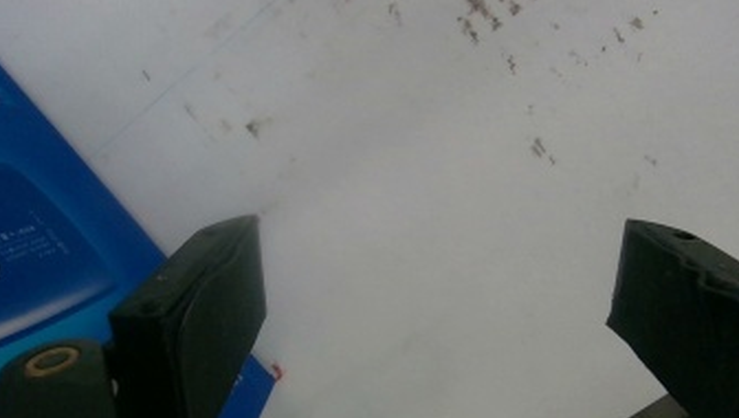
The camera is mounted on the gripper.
**What's the depth to the spot at (440, 130)?
[1] 9.5 inches [2] 6.0 inches**
1

**Judge whether the spot at (696, 95) lies more than 6 inches away from the camera.
[1] Yes [2] No**
1

**Need depth of the spot at (515, 49) from the camera.
[1] 19.4 inches [2] 9.1 inches**
2

**Report the depth value at the spot at (62, 152).
[1] 9.3 inches [2] 5.2 inches**
1

